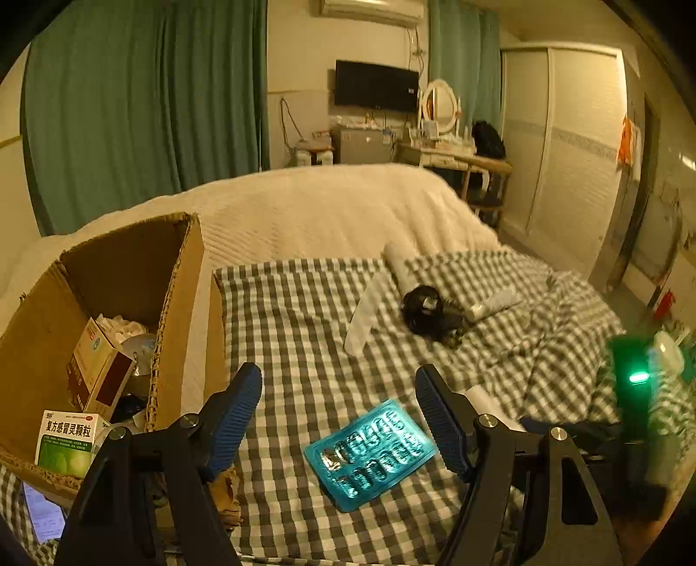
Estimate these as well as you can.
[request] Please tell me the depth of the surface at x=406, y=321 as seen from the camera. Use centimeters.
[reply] Approximately 33.4 centimeters.
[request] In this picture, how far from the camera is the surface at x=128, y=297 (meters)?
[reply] Approximately 0.266 meters.
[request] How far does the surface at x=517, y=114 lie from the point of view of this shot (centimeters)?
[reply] Approximately 166.6 centimeters.
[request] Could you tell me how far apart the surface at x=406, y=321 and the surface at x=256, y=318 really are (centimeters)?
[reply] Approximately 19.0 centimeters.
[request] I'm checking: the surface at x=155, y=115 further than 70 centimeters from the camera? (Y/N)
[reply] Y.
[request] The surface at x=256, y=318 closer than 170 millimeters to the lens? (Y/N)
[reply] N.
